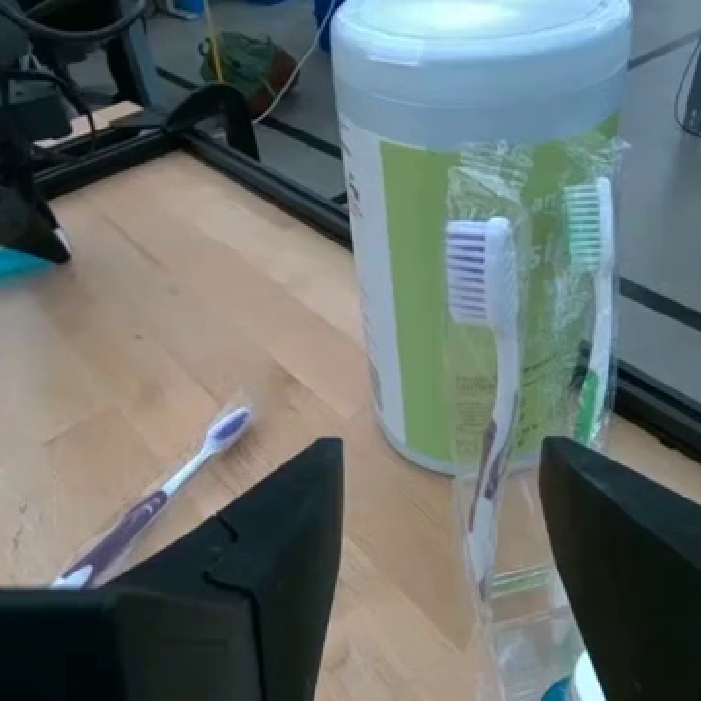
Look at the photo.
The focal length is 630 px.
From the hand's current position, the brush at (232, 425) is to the left.
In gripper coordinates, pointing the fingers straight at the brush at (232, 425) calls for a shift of 9.3 centimetres to the left and 10.4 centimetres down.
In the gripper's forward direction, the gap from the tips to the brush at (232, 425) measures 21.6 centimetres.
